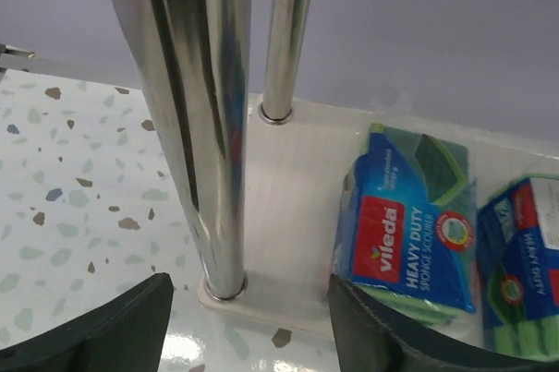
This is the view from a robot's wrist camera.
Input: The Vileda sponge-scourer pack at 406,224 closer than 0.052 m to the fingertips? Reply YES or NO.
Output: NO
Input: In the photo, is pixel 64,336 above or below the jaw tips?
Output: below
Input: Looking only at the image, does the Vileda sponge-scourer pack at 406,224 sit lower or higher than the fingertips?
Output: higher
